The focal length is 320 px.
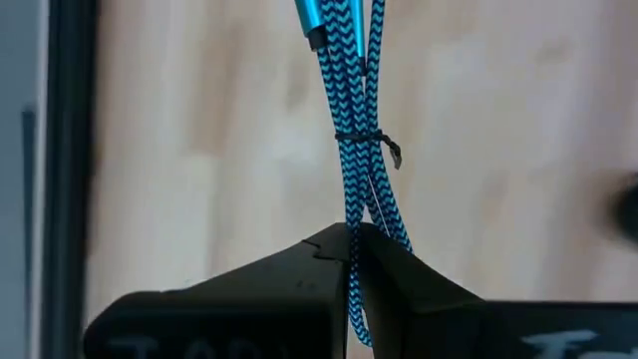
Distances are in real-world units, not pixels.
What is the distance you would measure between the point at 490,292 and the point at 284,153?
16.4cm

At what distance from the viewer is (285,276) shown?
6.3 cm

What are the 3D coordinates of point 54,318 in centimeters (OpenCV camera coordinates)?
(-20.0, 10.1, 23.8)

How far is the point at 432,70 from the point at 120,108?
21.1cm

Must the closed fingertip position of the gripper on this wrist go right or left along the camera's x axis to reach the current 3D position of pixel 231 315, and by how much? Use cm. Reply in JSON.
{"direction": "left", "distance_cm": 2.0}

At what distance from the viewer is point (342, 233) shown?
96 millimetres

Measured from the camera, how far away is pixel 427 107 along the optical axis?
201 millimetres

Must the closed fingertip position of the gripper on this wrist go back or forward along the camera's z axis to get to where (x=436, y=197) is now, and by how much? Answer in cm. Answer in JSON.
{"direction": "forward", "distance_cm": 9.8}

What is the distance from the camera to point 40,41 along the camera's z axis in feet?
0.689

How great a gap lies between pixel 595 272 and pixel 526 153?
8.8 cm

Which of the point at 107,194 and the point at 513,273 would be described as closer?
the point at 513,273

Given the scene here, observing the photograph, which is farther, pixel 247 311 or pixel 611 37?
pixel 611 37

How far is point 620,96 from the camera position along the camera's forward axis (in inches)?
7.40

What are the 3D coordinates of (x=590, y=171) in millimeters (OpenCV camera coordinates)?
(163, -7, 195)

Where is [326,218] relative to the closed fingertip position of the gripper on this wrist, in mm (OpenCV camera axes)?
(-7, 5, 107)

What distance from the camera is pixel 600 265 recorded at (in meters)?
0.201

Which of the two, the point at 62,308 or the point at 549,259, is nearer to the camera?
the point at 549,259

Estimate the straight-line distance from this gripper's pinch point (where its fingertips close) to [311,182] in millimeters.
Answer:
109

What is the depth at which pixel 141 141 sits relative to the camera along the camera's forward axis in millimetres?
225

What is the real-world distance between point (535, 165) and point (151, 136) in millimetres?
253

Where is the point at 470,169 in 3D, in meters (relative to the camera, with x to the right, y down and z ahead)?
(0.093, -0.009, 0.203)

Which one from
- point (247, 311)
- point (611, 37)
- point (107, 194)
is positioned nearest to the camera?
point (247, 311)

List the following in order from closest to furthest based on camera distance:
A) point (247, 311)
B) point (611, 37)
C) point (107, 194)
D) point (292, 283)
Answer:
point (247, 311)
point (292, 283)
point (611, 37)
point (107, 194)

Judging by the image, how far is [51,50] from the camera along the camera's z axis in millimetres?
210

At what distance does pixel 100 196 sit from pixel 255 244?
4.75 inches

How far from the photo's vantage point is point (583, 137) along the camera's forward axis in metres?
0.193

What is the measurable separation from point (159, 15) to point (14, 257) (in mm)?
206
